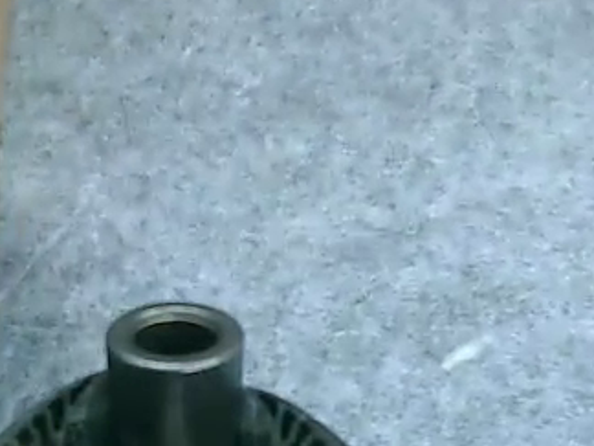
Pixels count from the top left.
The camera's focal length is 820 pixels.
<question>In terms of depth, which comes first from the camera: point 294,10 or point 178,401? Use a full sentence.</question>
<answer>Point 294,10 and point 178,401 differ in depth, and the closer of them is point 178,401.</answer>
<question>How far are point 272,100 and point 503,46 from each other (centimetres)? Use a full sentence.</question>
<answer>Going straight from point 272,100 to point 503,46 covers 6.3 cm.</answer>
<question>For this image, is point 585,226 less than 42 cm away from the camera?</question>
<answer>yes</answer>
